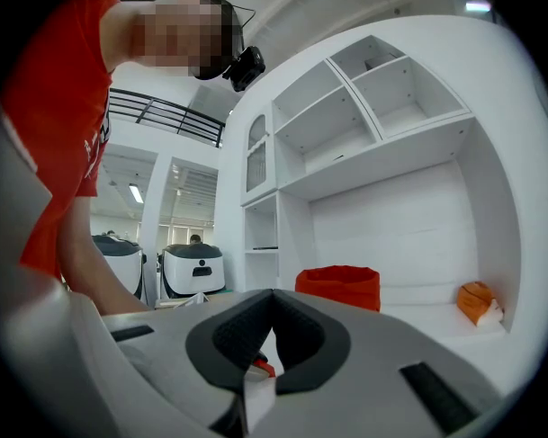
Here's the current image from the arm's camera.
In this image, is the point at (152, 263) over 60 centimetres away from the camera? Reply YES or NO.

YES

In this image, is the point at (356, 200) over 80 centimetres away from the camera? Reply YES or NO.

NO

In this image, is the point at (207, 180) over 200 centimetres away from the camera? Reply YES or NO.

YES

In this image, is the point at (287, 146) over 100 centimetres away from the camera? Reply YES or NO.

NO

